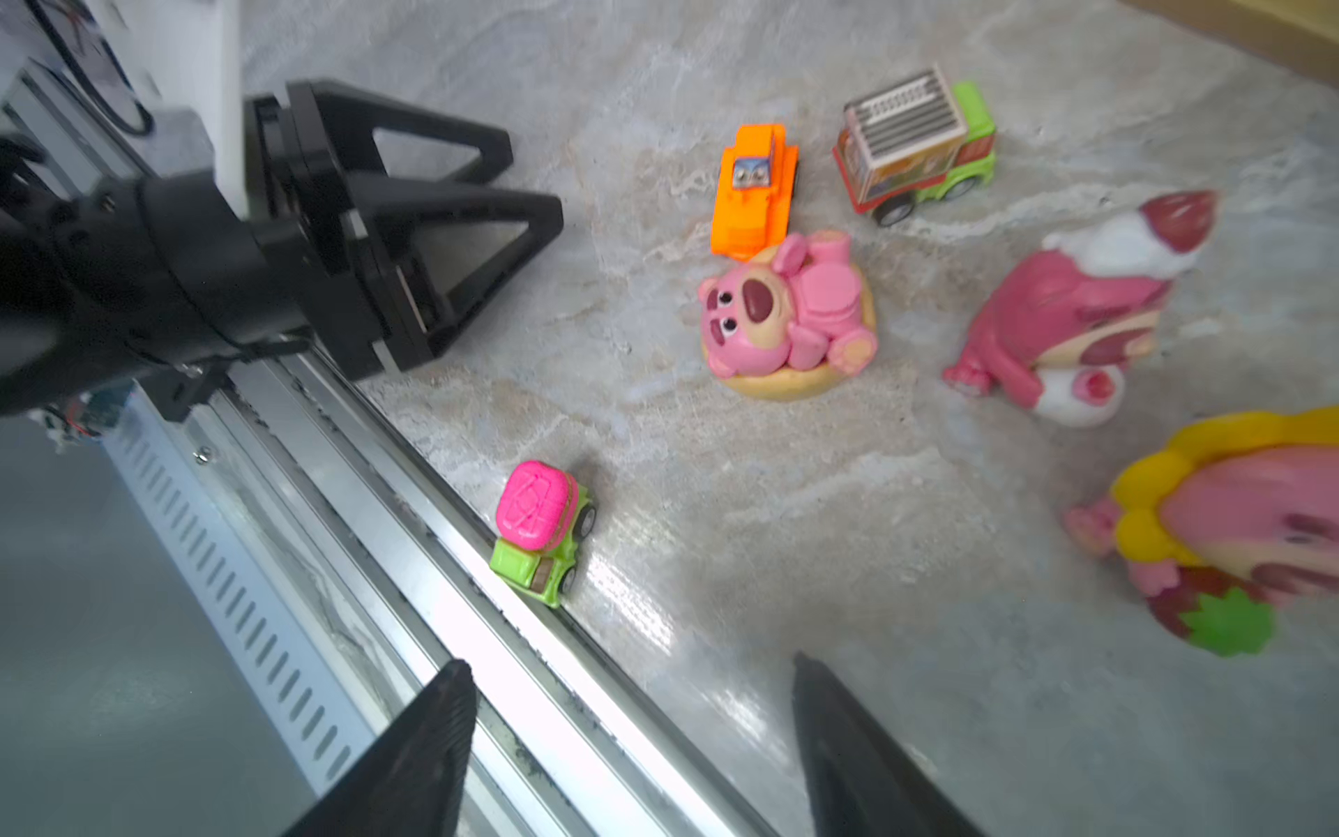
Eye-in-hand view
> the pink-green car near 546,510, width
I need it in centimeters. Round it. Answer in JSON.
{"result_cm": 3}
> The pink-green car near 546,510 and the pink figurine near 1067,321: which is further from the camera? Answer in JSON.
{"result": "pink-green car"}
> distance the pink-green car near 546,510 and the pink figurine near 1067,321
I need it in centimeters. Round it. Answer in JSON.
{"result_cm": 16}
